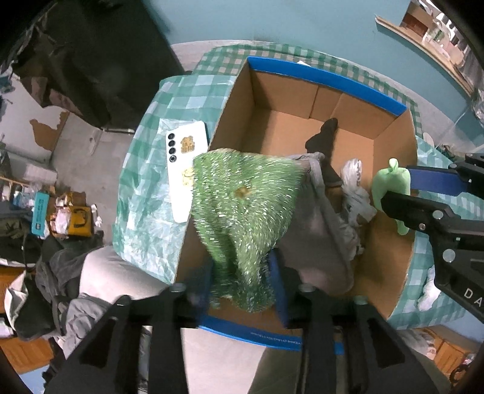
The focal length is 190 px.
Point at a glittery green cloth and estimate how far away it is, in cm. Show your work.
Location: (244, 195)
Edge pixels: (194, 217), (280, 237)
Apparent size = sqrt((280 - 194)**2 + (237 - 217)**2) = 88 px
True size ~ 5.4 cm
Distance from the camera = focal length * true size / apparent size = 190 * 5.4 / 88 = 11.7 cm
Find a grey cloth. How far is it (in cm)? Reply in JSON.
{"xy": [311, 246], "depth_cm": 20.1}
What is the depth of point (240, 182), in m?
0.113
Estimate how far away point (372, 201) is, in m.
0.241
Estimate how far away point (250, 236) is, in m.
0.108
